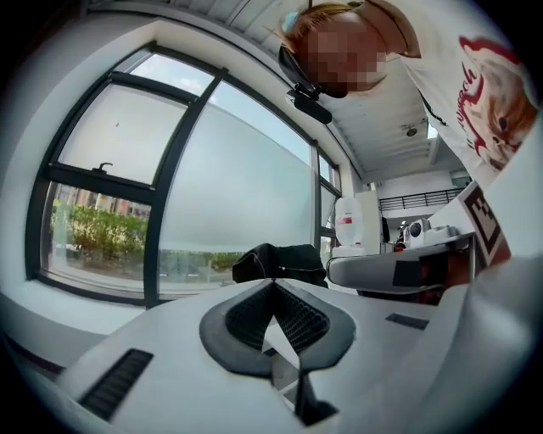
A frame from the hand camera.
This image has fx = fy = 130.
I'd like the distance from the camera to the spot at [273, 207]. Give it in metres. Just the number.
1.28
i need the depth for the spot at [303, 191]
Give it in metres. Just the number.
1.66
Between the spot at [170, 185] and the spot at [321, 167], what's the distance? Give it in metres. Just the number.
2.31
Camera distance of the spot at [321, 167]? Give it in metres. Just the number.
2.21
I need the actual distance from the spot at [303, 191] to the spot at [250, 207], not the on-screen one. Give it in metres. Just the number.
0.86
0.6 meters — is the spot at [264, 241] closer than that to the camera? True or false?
False
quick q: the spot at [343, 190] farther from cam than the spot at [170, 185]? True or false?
True
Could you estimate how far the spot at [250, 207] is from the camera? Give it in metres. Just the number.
1.10
